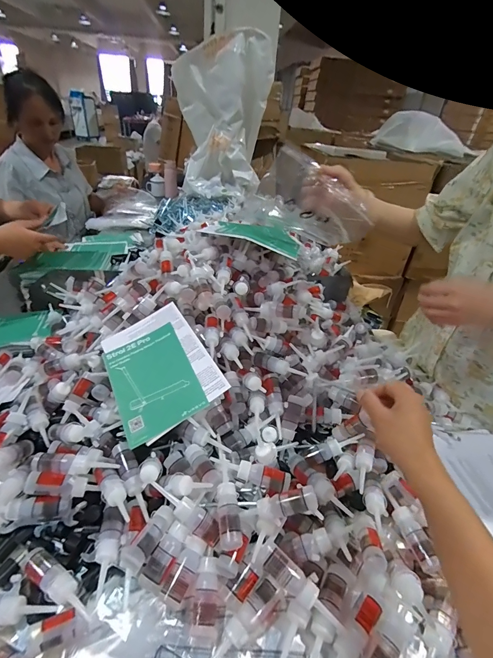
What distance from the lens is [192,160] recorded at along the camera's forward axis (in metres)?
1.483

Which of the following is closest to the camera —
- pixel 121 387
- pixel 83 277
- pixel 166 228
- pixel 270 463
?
pixel 270 463

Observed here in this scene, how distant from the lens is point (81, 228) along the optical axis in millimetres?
1489

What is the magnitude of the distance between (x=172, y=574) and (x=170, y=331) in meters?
0.335

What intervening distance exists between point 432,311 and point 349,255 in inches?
46.15

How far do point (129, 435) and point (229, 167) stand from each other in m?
1.357

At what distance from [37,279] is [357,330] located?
763 millimetres

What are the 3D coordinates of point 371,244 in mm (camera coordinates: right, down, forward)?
(615, -417, 1614)

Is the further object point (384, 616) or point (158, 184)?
point (158, 184)

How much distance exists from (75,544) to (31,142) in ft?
4.548

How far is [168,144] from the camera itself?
8.110 feet

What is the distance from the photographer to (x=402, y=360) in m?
0.695

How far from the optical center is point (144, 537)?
0.377m

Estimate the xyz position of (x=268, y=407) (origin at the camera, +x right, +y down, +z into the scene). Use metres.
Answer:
(0.035, 0.129, 0.538)

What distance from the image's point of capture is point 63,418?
0.530 m

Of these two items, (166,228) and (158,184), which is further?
(158,184)

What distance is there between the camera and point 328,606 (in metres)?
0.363

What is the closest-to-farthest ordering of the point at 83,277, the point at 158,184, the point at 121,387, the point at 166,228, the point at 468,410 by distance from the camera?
the point at 121,387
the point at 468,410
the point at 83,277
the point at 166,228
the point at 158,184

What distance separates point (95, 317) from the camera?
638mm

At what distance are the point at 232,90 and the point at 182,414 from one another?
56.38 inches

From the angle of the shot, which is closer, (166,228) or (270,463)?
(270,463)

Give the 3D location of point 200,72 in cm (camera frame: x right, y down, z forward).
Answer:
(-19.1, -107.4, 136.9)

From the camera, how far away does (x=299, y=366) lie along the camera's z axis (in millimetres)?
585
